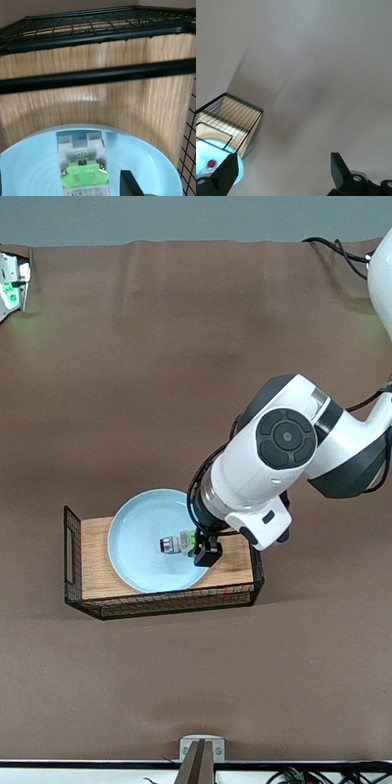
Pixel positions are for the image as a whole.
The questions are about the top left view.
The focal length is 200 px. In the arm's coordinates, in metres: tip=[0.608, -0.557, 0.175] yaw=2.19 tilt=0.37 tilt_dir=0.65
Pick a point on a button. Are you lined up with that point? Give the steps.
Button: at (82, 178)
Going straight down, the gripper lands at: (60, 181)
Offset right in the picture ≈ 0.017 m
Offset up in the picture ≈ 0.010 m
Picture right, in the arm's axes = (cos(yaw), sin(yaw)) = (cos(2.19), sin(2.19)) = (-0.580, 0.814)
Picture up, in the arm's axes = (-sin(yaw), cos(yaw)) = (-0.814, -0.580)
Move = offset right × picture right + offset up × picture up = 0.017 × (-0.580, 0.814) + 0.010 × (-0.814, -0.580) = (-0.018, 0.008) m
Target = tip + move = (0.608, -0.557) + (-0.018, 0.008) = (0.590, -0.549) m
Length of the move = √((-0.018)² + 0.008²) = 0.01970 m
Lined up (within 0.02 m)? 0.01970 < 0.02, so yes
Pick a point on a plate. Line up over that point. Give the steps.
Plate: at (24, 186)
Going straight down, the gripper lands at: (60, 181)
Offset right in the picture ≈ -0.038 m
Offset up in the picture ≈ -0.029 m
Picture right, in the arm's axes = (cos(yaw), sin(yaw)) = (cos(2.19), sin(2.19)) = (-0.580, 0.814)
Picture up, in the arm's axes = (-sin(yaw), cos(yaw)) = (-0.814, -0.580)
Move = offset right × picture right + offset up × picture up = -0.038 × (-0.580, 0.814) + (-0.029) × (-0.814, -0.580) = (0.046, -0.014) m
Target = tip + move = (0.608, -0.557) + (0.046, -0.014) = (0.654, -0.571) m
Length of the move = √(0.046² + (-0.014)²) = 0.048 m
Lined up already (within 0.02 m)? 0.048 ≥ 0.02, so no
